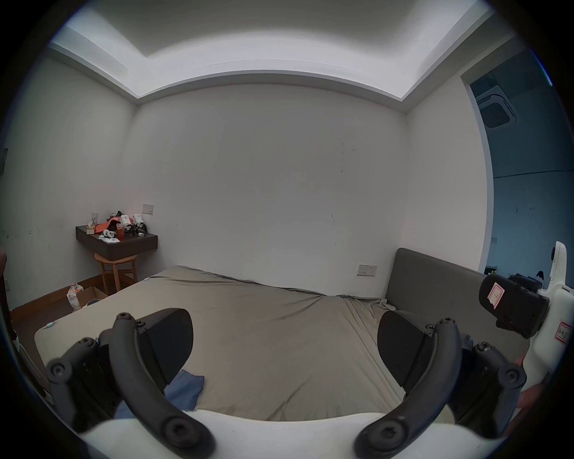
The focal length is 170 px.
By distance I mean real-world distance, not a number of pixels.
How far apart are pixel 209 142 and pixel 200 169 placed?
268 millimetres

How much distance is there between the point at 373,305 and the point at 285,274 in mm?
796

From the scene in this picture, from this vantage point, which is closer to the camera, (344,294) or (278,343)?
(278,343)

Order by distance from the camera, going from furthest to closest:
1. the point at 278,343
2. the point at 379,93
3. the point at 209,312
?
1. the point at 379,93
2. the point at 209,312
3. the point at 278,343

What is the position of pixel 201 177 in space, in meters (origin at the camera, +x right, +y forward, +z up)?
(-0.749, 1.332, 0.459)

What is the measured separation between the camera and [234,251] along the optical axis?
4.519 feet

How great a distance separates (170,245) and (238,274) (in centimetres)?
74.5

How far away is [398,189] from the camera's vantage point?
50.60 inches

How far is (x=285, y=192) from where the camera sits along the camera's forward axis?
4.341 feet

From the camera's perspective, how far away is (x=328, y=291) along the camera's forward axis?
4.537 feet

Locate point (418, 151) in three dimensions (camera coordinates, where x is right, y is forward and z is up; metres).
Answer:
(1.161, 1.108, 0.702)

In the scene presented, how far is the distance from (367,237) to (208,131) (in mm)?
1713

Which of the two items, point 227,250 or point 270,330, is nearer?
point 270,330

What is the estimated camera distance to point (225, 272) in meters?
1.40

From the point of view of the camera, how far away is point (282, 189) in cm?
132.2

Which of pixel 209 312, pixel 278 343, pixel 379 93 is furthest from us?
pixel 379 93

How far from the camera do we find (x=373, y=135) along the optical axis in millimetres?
1253

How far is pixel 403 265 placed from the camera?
116.8cm

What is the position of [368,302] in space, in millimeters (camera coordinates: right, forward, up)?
(700, 1268, -622)

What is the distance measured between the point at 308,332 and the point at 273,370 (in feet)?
1.13

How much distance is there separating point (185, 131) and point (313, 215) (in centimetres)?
147.8

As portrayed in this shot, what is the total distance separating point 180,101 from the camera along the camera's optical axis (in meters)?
1.26
